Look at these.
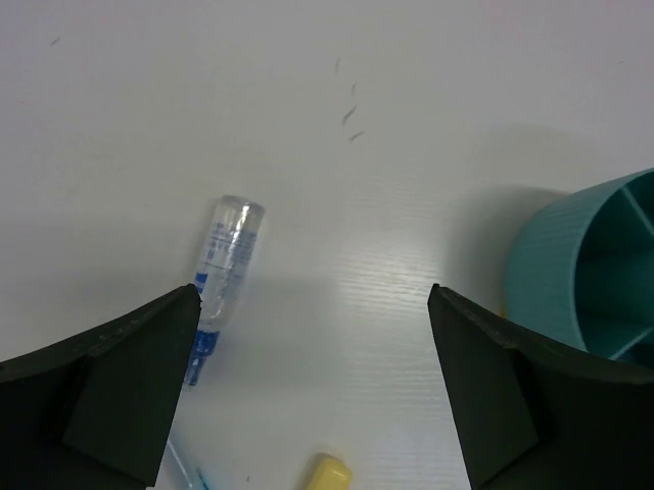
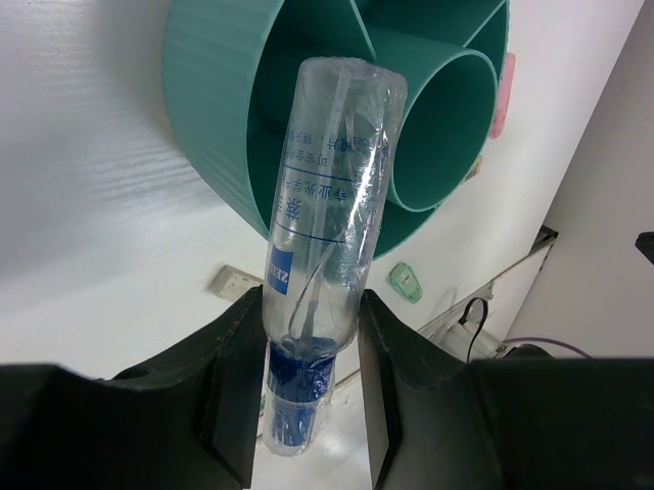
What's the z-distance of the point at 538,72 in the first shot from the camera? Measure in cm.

32.6

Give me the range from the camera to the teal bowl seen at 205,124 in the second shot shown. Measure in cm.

14.0

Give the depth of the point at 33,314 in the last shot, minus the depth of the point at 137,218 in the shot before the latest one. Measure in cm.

-8.3

